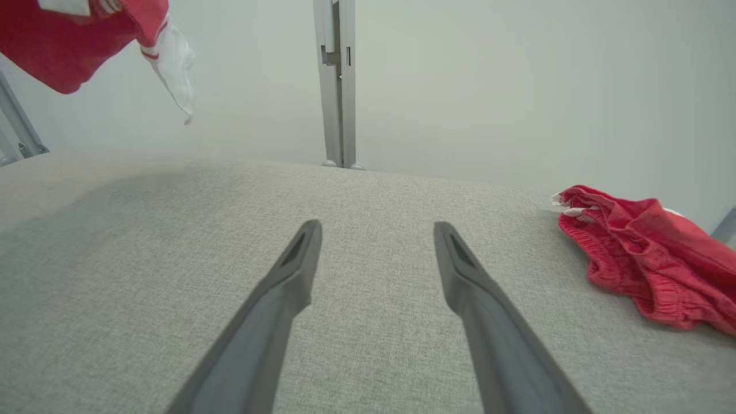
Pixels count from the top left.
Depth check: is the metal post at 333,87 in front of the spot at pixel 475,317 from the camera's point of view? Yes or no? no
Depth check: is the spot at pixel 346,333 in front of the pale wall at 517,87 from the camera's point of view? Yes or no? yes
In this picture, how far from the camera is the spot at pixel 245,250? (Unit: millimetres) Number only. 253
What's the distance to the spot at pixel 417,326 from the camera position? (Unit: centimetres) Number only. 19.6
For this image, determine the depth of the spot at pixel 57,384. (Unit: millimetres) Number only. 161
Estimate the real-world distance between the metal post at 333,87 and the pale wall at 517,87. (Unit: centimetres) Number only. 38.8
